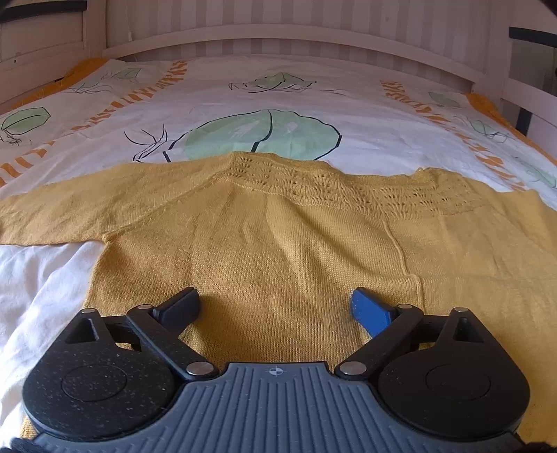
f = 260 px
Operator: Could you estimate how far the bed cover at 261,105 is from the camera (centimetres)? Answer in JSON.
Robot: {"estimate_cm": 48.8}
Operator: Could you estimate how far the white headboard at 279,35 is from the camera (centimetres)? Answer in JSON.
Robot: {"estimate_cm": 82.2}
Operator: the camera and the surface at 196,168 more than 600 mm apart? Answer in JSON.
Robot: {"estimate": false}
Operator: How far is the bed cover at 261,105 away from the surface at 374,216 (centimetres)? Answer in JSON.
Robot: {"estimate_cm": 40.4}
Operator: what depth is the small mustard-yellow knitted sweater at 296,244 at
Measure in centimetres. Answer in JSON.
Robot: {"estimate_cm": 16.5}
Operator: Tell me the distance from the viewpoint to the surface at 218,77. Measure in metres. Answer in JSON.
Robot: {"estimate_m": 0.799}
